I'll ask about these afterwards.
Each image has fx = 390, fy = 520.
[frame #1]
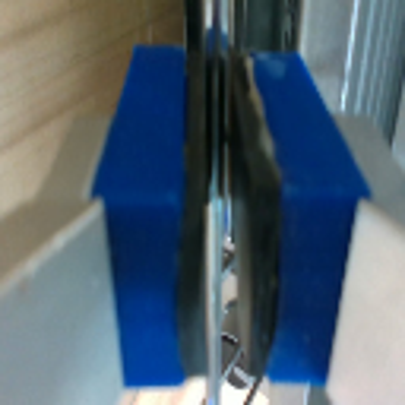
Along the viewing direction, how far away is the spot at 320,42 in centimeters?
27.8 cm
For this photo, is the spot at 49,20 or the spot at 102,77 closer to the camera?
the spot at 49,20
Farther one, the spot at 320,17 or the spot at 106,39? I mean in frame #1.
the spot at 320,17
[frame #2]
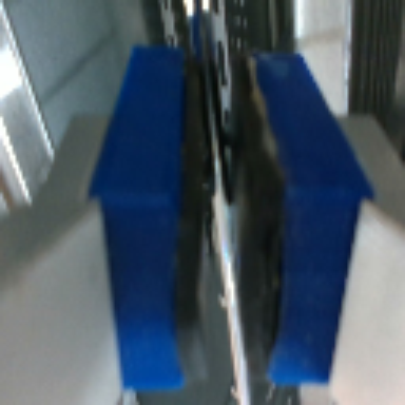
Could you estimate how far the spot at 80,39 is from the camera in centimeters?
13.7 cm
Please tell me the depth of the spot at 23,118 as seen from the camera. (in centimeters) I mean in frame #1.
15.4 cm
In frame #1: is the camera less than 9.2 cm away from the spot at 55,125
no
